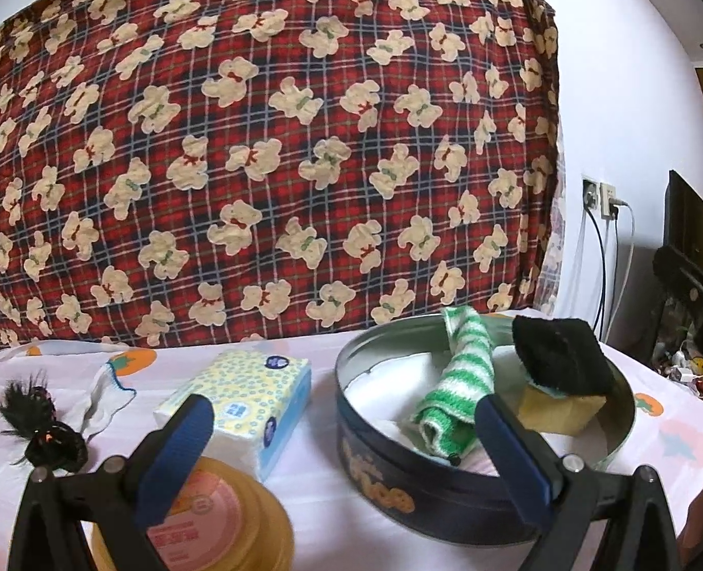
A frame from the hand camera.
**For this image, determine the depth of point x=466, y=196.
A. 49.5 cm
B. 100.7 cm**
A.

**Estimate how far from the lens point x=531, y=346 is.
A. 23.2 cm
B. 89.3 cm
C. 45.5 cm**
A.

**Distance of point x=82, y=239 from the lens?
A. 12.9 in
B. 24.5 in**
A.

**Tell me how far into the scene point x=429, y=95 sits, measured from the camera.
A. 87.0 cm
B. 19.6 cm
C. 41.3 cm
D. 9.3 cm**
C.

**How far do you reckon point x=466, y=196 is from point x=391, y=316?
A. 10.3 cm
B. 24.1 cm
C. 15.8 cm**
B.

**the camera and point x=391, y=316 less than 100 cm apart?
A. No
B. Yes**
B.

